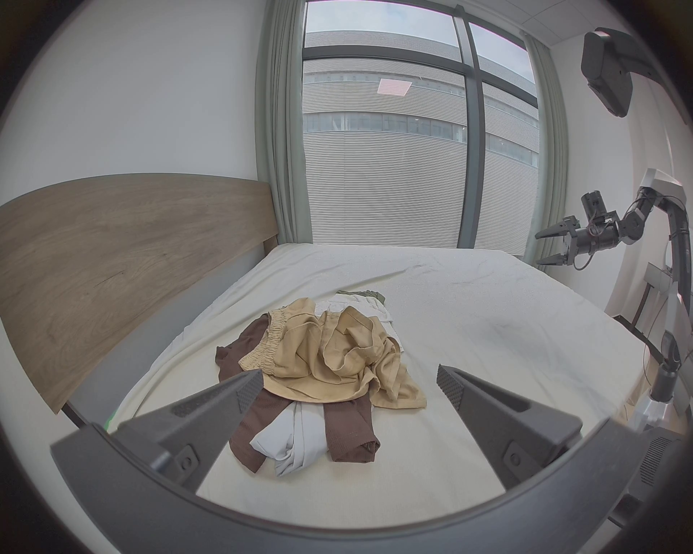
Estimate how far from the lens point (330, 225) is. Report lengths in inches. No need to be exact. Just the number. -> 58
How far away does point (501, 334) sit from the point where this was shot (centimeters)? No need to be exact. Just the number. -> 46
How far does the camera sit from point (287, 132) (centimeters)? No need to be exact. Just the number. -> 103
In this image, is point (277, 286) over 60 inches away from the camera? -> No
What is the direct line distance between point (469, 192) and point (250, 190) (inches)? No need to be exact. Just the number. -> 66
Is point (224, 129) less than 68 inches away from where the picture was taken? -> Yes
